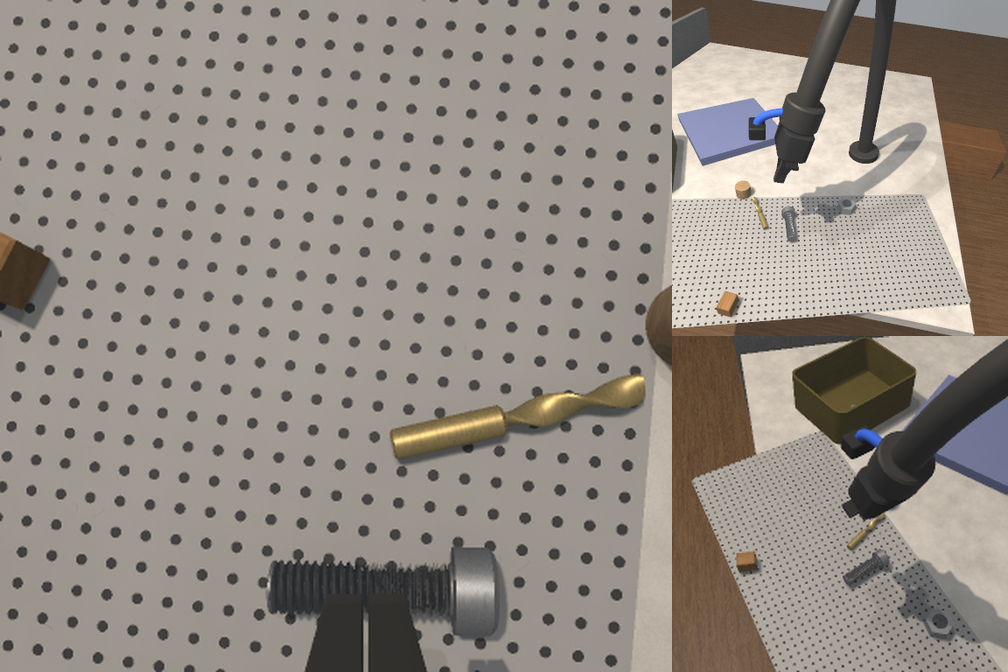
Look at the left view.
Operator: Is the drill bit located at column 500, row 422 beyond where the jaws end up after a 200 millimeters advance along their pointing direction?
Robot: No.
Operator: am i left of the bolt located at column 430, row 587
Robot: Yes.
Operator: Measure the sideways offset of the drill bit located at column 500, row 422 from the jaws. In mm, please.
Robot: From here, 51 millimeters to the right.
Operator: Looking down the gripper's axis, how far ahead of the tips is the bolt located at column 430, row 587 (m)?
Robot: That'd be 0.12 meters.
